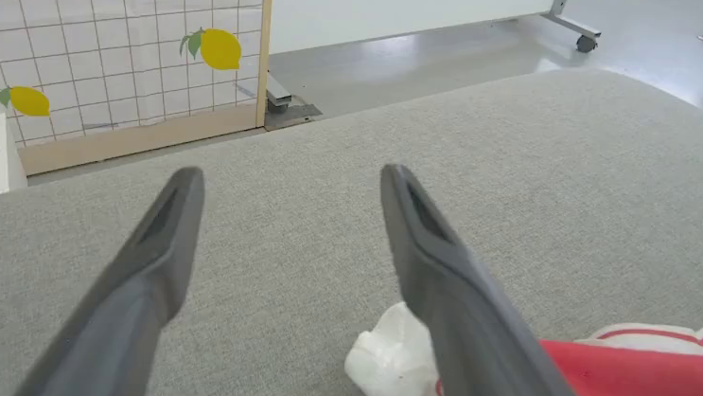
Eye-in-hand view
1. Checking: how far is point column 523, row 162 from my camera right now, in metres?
0.417
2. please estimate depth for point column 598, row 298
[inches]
12.4
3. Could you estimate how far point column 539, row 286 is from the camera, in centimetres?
31.2
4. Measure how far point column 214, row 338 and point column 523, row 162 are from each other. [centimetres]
29.6
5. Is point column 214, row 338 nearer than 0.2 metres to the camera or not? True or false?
False.
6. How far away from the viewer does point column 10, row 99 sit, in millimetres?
661
